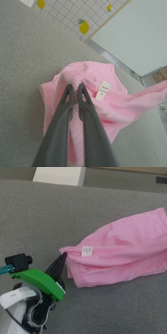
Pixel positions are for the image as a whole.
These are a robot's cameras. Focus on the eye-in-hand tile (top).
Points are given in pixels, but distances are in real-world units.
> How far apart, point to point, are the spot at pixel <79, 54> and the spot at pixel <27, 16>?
about 15.9 cm
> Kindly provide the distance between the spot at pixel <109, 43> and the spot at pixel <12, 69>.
about 113.8 cm
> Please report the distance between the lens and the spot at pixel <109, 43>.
about 116.8 cm
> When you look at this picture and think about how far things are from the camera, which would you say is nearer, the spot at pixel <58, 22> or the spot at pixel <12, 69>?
the spot at pixel <12, 69>
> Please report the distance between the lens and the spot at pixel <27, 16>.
about 24.2 cm
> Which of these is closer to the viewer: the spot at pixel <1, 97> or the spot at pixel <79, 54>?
the spot at pixel <1, 97>
